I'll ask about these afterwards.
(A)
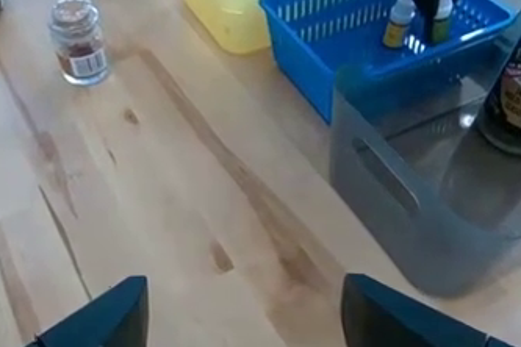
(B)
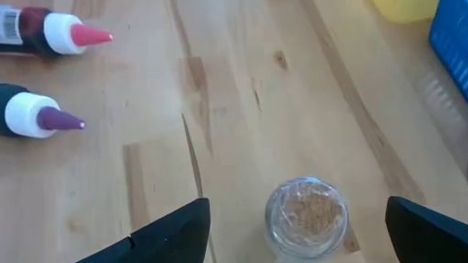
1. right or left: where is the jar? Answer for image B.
Right
